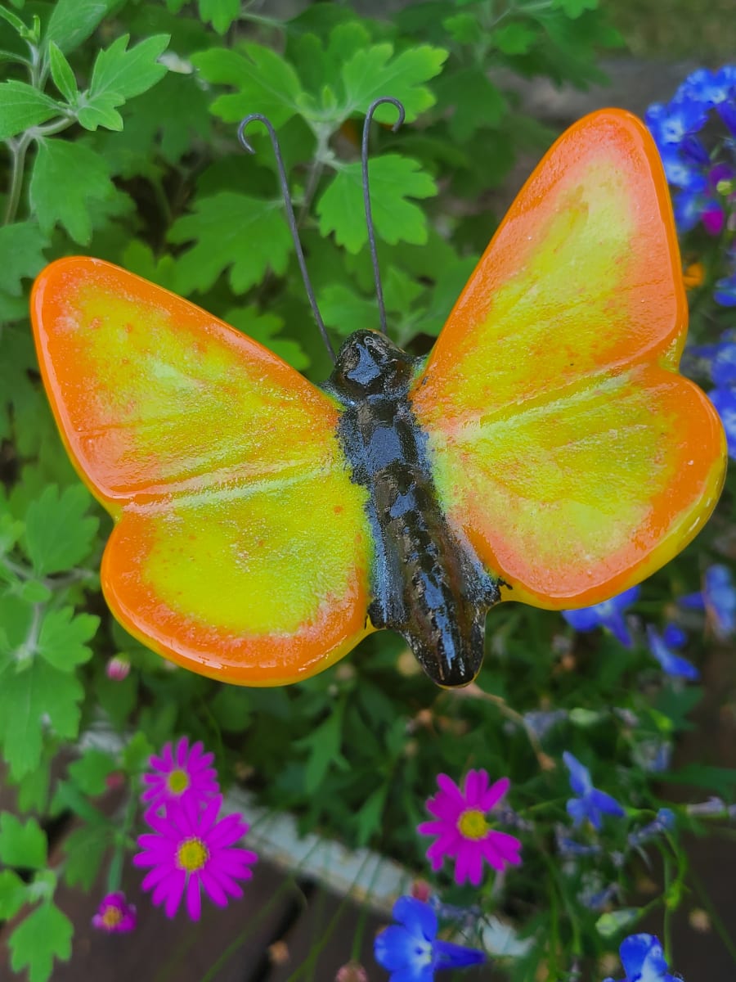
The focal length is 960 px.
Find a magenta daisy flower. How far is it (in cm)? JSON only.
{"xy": [193, 856], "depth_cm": 20.2}
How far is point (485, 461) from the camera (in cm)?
15.4
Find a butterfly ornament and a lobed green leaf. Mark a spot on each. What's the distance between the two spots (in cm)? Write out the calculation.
Butterfly ornament: at (394, 438), depth ≈ 15.5 cm
Lobed green leaf: at (231, 241), depth ≈ 22.9 cm
Offset in the image plane ≈ 6.3 cm
Depth offset = 22.9 − 15.5 = 7.4 cm
Distance = √(offset in the image plane² + depth offset²) = √(6.3² + 7.4²) = 9.7 cm
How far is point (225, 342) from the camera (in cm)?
15.7
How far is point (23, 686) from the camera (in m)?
0.212
